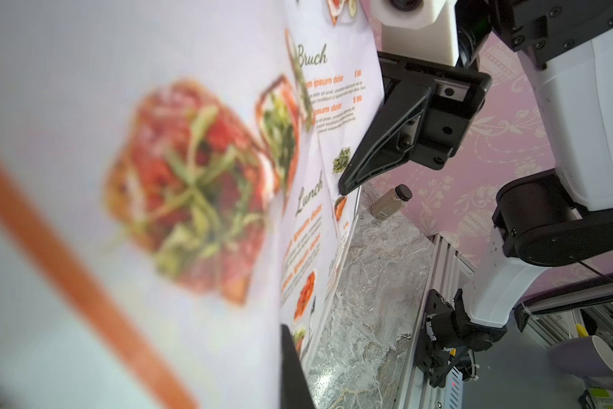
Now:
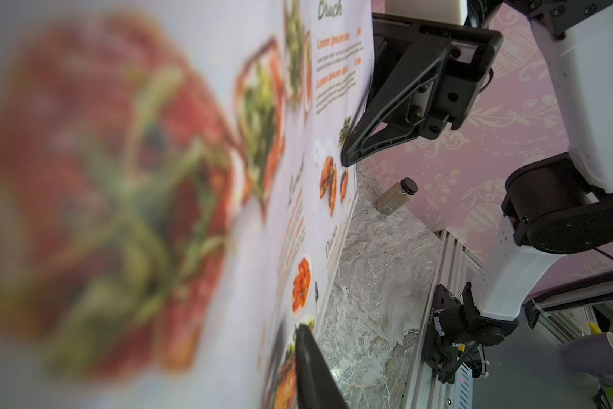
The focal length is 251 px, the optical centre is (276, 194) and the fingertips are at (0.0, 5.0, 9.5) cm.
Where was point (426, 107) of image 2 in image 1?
[415, 135]
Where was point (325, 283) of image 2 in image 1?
[323, 298]
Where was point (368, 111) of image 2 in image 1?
[362, 144]
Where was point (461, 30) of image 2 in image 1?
[453, 71]
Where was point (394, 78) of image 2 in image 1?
[384, 113]
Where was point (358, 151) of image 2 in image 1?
[354, 181]
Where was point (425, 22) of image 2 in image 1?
[420, 61]
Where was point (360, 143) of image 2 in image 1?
[356, 174]
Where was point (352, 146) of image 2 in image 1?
[349, 178]
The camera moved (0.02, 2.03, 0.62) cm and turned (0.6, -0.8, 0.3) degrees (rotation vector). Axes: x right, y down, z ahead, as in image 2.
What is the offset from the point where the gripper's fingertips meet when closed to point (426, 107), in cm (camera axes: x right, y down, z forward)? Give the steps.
In image 1: (415, 135)
Lens distortion: small
With the camera's turn undone = (415, 135) rotated by (-0.6, 0.8, -0.3) degrees = (419, 137)
Shift in y = 137 - 107 = 30 px
Pixels from centre = 137 - 194 = -57 px
Depth = (focal length · move down - pixels from centre · move ahead) / shift = (251 · 2.03 - (-57) · 0.62) / 30 = (509.53 - (-35.34)) / 30 = 544.87 / 30 = 18.2 cm
Right of the camera ≈ 10.9 cm
Down from the camera ≈ -6.0 cm
Offset = (right, down, depth) - fingertips = (10.9, -6.0, 18.2) - (0.0, 5.0, 9.5) = (10.9, -11.0, 8.7) cm
Would closing now pinch that exact spot? no
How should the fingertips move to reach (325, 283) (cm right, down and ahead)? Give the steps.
In image 1: (323, 298)
Lens distortion: small, but non-square pixels can throw off triangulation
Estimated depth ≈ 15.9 cm
Right of the camera ≈ 3.2 cm
Down from the camera ≈ 5.3 cm
Offset = (right, down, depth) - fingertips = (3.2, 5.3, 15.9) - (0.0, 5.0, 9.5) = (3.2, 0.3, 6.4) cm
Would closing now pinch that exact spot? no
